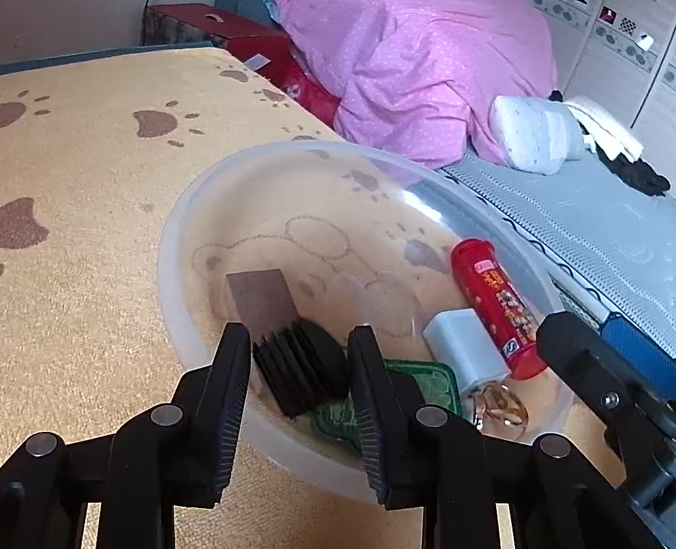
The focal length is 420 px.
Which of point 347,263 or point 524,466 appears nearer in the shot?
point 524,466

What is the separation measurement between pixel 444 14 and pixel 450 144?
396 millimetres

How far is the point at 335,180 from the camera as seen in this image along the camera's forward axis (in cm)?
29.6

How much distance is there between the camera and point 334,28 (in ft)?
3.730

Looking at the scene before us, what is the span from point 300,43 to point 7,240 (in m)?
1.292

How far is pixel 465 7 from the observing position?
1.116 meters

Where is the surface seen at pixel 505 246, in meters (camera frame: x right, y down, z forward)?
(0.113, -0.017, 0.268)

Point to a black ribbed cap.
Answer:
[300,365]

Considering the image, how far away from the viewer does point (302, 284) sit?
0.222 metres

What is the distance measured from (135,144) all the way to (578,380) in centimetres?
28.4

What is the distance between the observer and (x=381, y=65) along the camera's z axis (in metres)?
1.052

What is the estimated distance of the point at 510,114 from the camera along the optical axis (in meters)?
1.115

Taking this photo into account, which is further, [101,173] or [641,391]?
[101,173]

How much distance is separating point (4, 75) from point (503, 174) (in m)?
1.211

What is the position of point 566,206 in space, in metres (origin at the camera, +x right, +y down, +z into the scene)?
(0.715, -0.190, 1.159)

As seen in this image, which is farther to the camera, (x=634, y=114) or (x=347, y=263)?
(x=634, y=114)

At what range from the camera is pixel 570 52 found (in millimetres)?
2731

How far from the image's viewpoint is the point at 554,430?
164 mm
